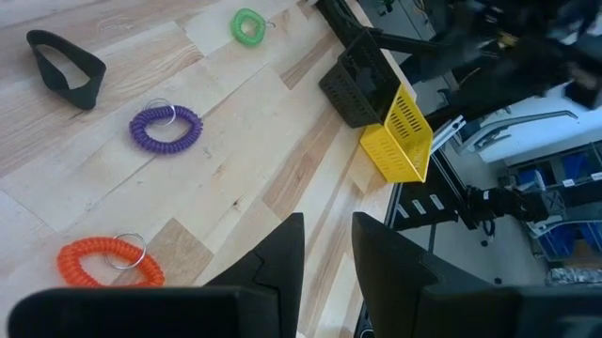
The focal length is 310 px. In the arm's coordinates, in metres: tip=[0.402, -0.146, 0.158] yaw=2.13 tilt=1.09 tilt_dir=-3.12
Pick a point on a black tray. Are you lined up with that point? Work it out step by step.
Black tray: pixel (352, 84)
Where the gripper would land if it went straight down: (156, 280)
Error right in the image ≈ 0.175 m
Error up in the image ≈ 0.267 m
Image right, in the arm's axes = (cos(yaw), sin(yaw)) = (cos(2.13), sin(2.13)) = (-0.531, 0.848)
Image up, in the arm's axes = (-sin(yaw), cos(yaw)) = (-0.848, -0.531)
Move = error right × image right + error up × image up = 0.175 × (-0.531, 0.848) + 0.267 × (-0.848, -0.531) = (-0.319, 0.007) m
New position = tip + move = (0.402, -0.146) + (-0.319, 0.007) = (0.083, -0.139) m
Length of the move = √((-0.319)² + 0.007²) = 0.319 m
Lined up (within 0.02 m)? 0.319 ≥ 0.02, so no
